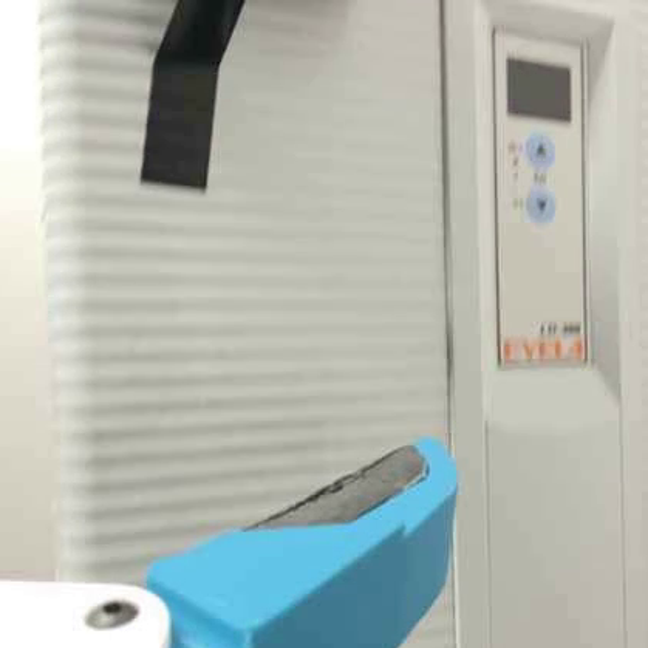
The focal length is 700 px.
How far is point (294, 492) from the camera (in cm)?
21.2
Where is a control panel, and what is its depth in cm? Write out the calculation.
Location: (542, 277)
Endpoints: (539, 37), (541, 363)
Apparent size = sqrt((541 - 539)**2 + (363 - 37)**2) = 326 px
Physical size ~ 11.1 cm
Depth = focal length * physical size / apparent size = 700 * 11.1 / 326 = 23.8 cm
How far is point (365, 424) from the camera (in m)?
0.22
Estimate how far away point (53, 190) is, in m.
0.19
